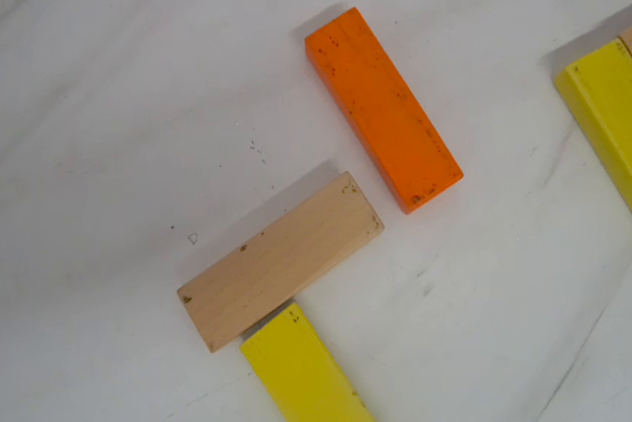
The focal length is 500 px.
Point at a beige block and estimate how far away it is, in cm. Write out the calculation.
Position in the image: (279, 262)
Edge pixels: (195, 322), (367, 200)
Size in pixels = √((367 - 195)² + (322 - 200)²) = 211 px
Physical size ≈ 8.7 cm
Depth = focal length × physical size / size in pixels = 500 × 8.7 / 211 = 20.6 cm
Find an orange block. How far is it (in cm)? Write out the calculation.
Position in the image: (381, 109)
Edge pixels: (326, 23), (436, 196)
Size in pixels = √((436 - 326)² + (196 - 23)²) = 205 px
Physical size ≈ 8.9 cm
Depth = focal length × physical size / size in pixels = 500 × 8.9 / 205 = 21.7 cm
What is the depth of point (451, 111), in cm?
23.6
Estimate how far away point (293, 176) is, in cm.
23.3
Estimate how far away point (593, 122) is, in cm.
22.2
